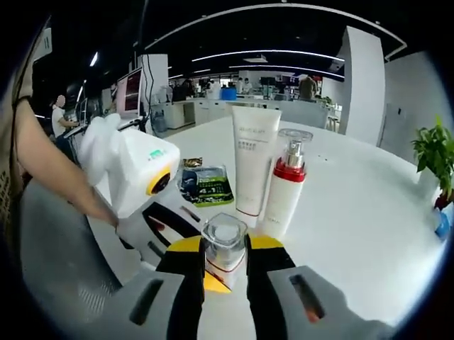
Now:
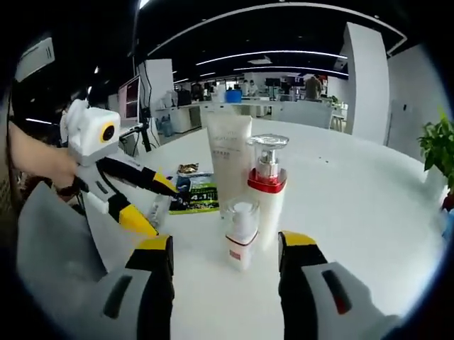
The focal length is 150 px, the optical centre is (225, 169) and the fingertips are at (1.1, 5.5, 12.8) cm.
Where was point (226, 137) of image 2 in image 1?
[253, 129]
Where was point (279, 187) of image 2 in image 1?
[302, 176]
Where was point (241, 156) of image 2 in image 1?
[267, 148]
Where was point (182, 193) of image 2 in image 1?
[190, 187]
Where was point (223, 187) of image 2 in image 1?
[244, 178]
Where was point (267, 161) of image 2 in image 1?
[293, 152]
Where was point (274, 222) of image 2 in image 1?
[292, 210]
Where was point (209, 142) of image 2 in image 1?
[234, 133]
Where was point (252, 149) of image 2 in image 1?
[279, 141]
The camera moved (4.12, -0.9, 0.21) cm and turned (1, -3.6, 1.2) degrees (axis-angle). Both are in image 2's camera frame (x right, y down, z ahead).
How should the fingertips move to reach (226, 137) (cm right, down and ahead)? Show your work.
Match in image 1: (253, 129)
Lens distortion: small
With the camera's turn undone = (253, 129) rotated by (-1, 3.6, -1.2) degrees = (262, 131)
Disparity in x = 262 − 226 = 36 px
Pixels from centre = 262 − 225 = 37 px
Depth = (focal length × move right − pixels from centre × move ahead) ÷ disparity = (150 × 4.12 − 37 × 0.21) ÷ 36 = (618 − 7.77) ÷ 36 = 610.23 ÷ 36 = 17.0 cm
Right of the camera = (x − centre x) × depth ÷ focal length = (226 − 225) × 17.0 ÷ 150 = 0.1 cm
Down from the camera = (y − centre y) × depth ÷ focal length = (137 − 169) × 17.0 ÷ 150 = -3.6 cm
Offset = (right, down, depth) − fingertips = (0.1, -3.6, 17.0) − (1.1, 5.5, 12.8) = (-1.0, -9.1, 4.2) cm
Would closing now pinch that exact spot? no
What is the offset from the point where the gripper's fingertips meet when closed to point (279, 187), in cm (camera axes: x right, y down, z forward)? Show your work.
Match in image 1: (302, 176)
Lens distortion: too large to triangulate
Depth ≈ 13.9 cm
Right of the camera ≈ 5.2 cm
Down from the camera ≈ 1.8 cm
Offset = (right, down, depth) − fingertips = (5.2, 1.8, 13.9) − (1.1, 5.5, 12.8) = (4.1, -3.7, 1.1) cm
Would closing now pinch that exact spot? no
